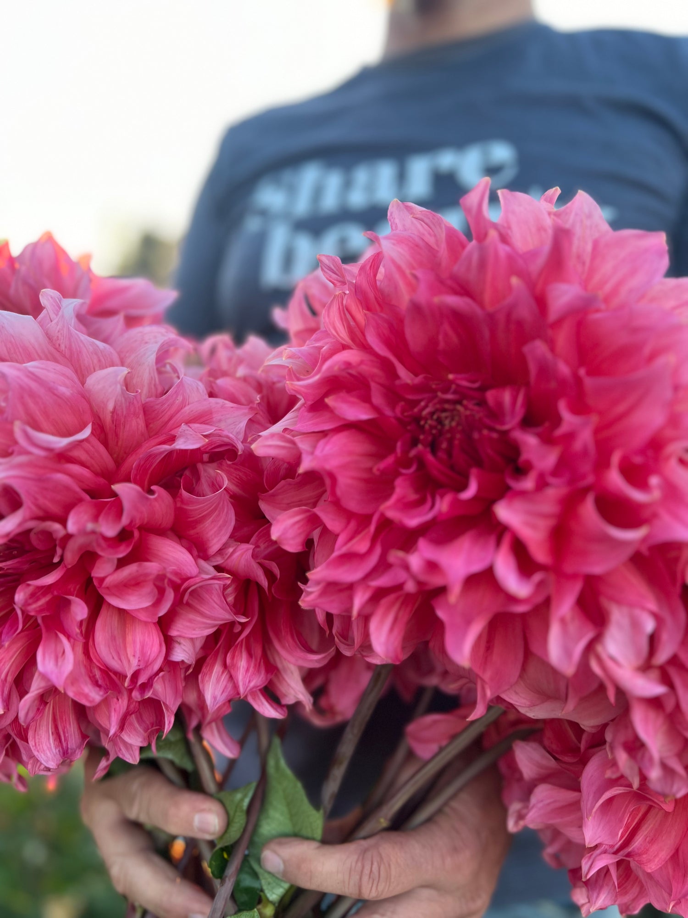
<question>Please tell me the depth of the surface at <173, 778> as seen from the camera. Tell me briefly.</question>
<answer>Maybe 55.4cm.</answer>
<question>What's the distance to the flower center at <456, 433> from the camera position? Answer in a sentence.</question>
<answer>The depth is 42.7cm.</answer>
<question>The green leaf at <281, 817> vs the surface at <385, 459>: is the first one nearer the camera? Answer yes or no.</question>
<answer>no</answer>
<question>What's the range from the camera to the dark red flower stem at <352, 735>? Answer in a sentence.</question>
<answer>Its depth is about 50.8cm.</answer>
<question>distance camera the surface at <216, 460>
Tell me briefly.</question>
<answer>Looks like 47.8cm.</answer>
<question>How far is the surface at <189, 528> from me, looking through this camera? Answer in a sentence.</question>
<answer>I'd say 46.0cm.</answer>
